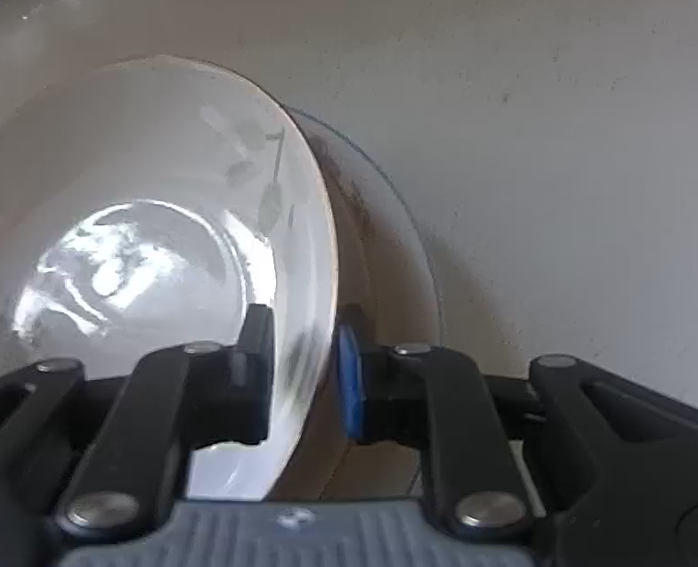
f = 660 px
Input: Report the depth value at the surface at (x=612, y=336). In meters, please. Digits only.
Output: 0.206
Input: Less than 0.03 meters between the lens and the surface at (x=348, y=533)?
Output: Nope.
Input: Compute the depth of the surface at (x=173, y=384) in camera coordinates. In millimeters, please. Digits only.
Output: 86
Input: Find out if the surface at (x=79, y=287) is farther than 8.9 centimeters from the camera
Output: Yep.
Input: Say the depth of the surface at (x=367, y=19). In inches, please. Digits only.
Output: 11.1
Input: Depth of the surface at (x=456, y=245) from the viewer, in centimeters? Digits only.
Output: 23.2
